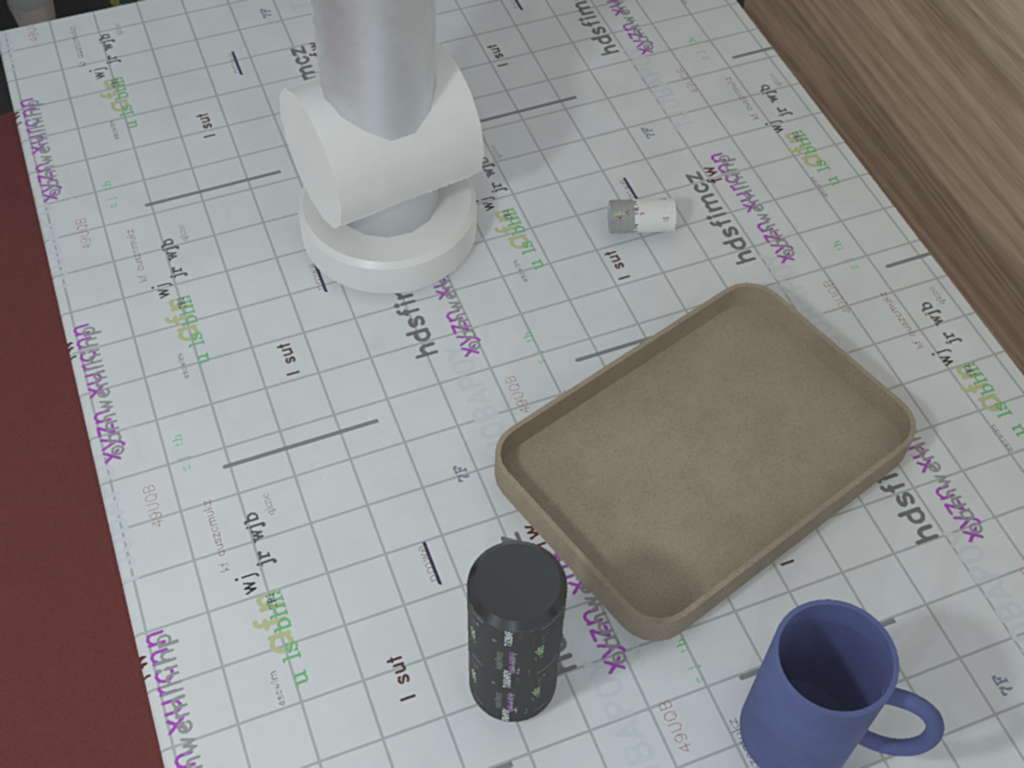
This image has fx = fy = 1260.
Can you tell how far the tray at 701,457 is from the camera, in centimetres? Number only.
86.2

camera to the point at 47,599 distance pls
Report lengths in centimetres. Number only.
148.8

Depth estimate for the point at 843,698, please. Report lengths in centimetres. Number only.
74.9

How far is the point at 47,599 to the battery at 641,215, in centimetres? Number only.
91.5

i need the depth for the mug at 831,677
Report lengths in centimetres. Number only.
74.7

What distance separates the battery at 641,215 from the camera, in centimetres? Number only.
96.6

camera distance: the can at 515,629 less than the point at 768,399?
Yep.

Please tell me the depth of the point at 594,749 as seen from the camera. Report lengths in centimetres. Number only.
74.4

